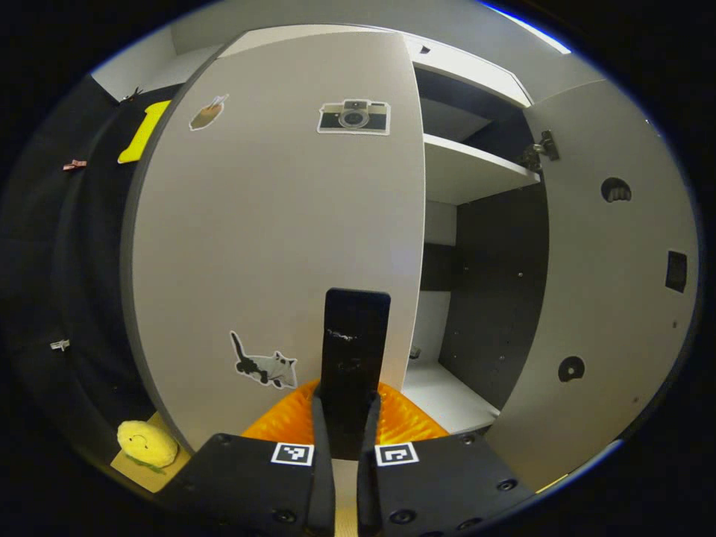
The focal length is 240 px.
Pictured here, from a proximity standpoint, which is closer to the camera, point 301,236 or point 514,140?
point 301,236

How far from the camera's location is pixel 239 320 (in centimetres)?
14.9

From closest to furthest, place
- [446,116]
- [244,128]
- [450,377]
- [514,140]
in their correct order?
1. [244,128]
2. [514,140]
3. [446,116]
4. [450,377]

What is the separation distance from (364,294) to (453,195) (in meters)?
0.403

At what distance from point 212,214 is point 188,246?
0.032 metres

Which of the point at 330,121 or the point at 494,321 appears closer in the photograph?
the point at 330,121

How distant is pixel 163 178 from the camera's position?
5.15 inches

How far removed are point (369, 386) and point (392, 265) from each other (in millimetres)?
92

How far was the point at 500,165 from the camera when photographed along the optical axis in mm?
254

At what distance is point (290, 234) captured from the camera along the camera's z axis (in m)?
0.152

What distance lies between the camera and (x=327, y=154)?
0.504 ft

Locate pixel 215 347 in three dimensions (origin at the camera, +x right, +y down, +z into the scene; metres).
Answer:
(-0.106, 0.067, 0.147)

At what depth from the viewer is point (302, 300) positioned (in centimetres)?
15.6

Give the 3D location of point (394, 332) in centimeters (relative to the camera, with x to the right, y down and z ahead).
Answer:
(2.6, 5.2, 16.5)

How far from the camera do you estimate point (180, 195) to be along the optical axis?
136 millimetres

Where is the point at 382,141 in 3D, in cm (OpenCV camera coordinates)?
(2.0, -11.1, 16.0)

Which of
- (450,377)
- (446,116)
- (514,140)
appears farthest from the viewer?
(450,377)

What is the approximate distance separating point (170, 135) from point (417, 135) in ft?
0.706

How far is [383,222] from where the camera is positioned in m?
0.162

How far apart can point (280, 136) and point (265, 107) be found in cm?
4.2

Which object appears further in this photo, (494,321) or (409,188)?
(494,321)

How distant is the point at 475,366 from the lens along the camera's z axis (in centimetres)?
40.5

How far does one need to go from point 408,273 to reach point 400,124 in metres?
0.138
